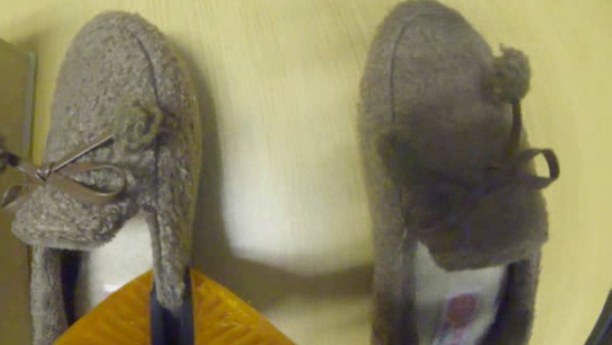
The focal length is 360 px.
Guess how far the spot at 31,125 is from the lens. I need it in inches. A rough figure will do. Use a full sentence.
In camera coordinates, the spot at 31,125 has a depth of 8 in.
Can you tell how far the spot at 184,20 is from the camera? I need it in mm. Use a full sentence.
Along the camera's viewing axis, the spot at 184,20 is 203 mm out.
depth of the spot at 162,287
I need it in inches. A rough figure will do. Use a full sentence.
The spot at 162,287 is at a depth of 5 in.
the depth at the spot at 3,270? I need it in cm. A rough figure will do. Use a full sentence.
The distance between the lens and the spot at 3,270 is 15 cm.
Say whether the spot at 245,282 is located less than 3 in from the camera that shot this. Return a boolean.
false
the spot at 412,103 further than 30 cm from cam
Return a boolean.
false
